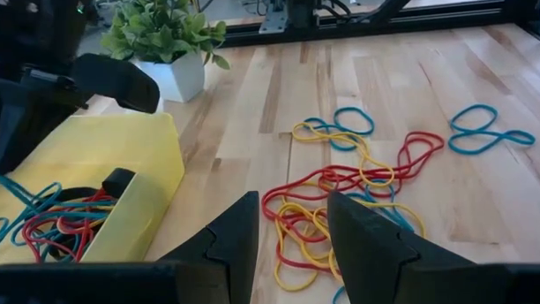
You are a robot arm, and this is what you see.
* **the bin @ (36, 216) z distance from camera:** 26.4 cm
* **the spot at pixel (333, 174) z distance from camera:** 28.1 cm
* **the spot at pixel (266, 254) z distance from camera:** 23.2 cm
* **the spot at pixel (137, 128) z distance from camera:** 30.3 cm
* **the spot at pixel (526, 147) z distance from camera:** 27.9 cm
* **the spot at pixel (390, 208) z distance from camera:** 24.8 cm
